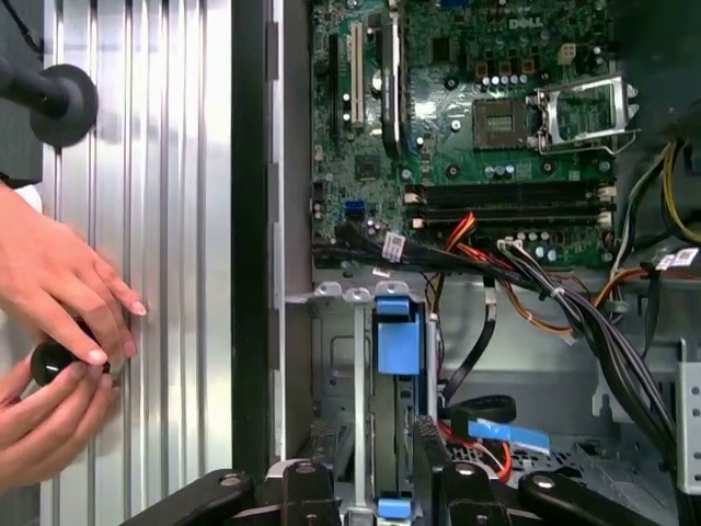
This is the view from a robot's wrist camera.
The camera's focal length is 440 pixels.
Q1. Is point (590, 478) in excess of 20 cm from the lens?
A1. Yes.

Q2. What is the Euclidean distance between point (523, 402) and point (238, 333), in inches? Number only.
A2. 10.3

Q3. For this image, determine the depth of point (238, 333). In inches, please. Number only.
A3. 8.7

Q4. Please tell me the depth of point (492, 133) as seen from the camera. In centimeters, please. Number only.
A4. 35.5

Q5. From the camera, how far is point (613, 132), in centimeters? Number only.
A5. 32.0

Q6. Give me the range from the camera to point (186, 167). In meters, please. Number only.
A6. 0.418

